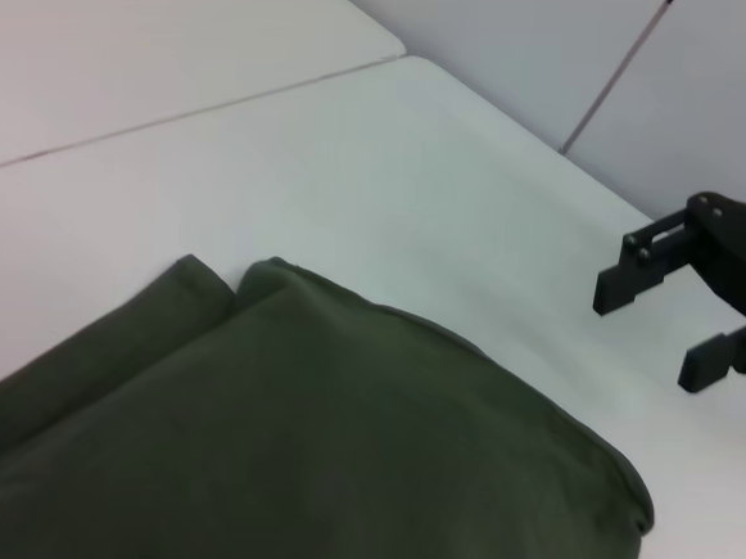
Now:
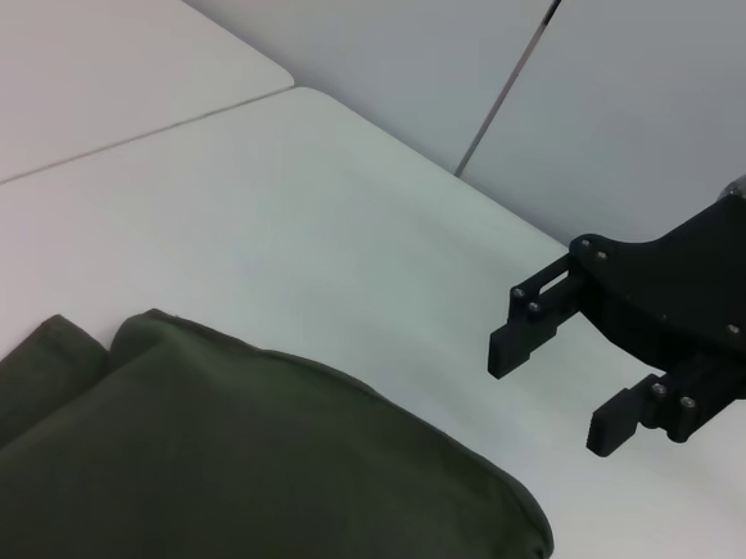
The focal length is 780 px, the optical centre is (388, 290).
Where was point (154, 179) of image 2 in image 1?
[275, 135]
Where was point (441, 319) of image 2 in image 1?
[542, 293]
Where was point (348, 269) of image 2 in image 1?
[454, 236]
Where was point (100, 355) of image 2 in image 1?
[228, 295]
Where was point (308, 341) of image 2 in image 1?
[415, 302]
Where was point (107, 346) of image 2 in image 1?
[233, 287]
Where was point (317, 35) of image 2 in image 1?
[433, 4]
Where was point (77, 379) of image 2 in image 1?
[206, 316]
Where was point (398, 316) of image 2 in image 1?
[501, 287]
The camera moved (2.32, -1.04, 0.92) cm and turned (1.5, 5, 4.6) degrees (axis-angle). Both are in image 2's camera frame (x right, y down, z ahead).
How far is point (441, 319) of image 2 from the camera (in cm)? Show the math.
Same point in image 1: (542, 293)
Lens distortion: small
Without the rotation = (542, 293) rotated by (-1.5, -5, -4.6) degrees = (473, 304)
Disparity in x = 473 − 441 = 32 px
Pixels from centre = 473 − 388 = 85 px
Depth = (focal length × move right − pixels from centre × move ahead) ÷ disparity = (780 × 2.32 − 85 × 0.92) ÷ 32 = (1809.6 − 78.2) ÷ 32 = 1731.4 ÷ 32 = 54.1 cm
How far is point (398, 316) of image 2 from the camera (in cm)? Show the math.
Same point in image 1: (501, 287)
Lens distortion: small
Without the rotation = (501, 287) rotated by (-1.5, -5, -4.6) degrees = (432, 301)
Disparity in x = 432 − 398 = 34 px
Pixels from centre = 432 − 388 = 44 px
Depth = (focal length × move right − pixels from centre × move ahead) ÷ disparity = (780 × 2.32 − 44 × 0.92) ÷ 34 = (1809.6 − 40.48) ÷ 34 = 1769.12 ÷ 34 = 52.0 cm
